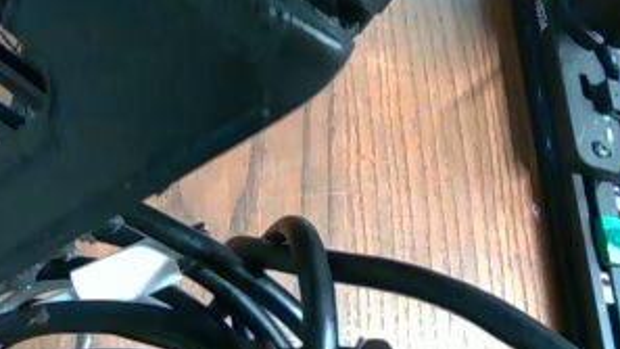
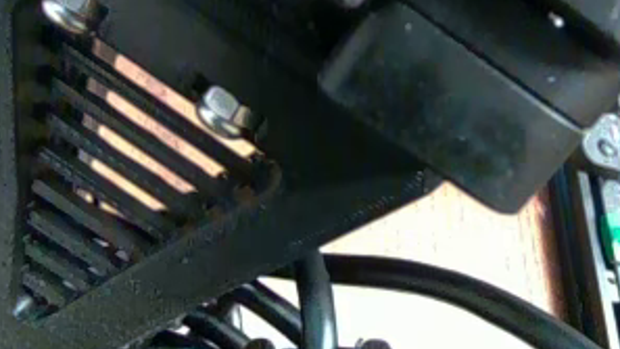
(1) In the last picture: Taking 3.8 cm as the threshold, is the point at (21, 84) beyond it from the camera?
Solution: Yep.
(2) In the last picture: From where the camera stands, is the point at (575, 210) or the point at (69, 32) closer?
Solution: Going with the point at (69, 32).
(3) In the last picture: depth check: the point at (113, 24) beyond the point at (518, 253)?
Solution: Nope.
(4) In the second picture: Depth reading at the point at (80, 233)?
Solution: Around 10 cm.
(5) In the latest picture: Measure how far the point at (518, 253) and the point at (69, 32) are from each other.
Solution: Looks like 26 cm.
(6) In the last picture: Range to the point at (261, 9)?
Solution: I'd estimate 7 cm.
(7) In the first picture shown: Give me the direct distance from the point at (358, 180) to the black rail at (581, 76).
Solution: Somewhere around 14 cm.
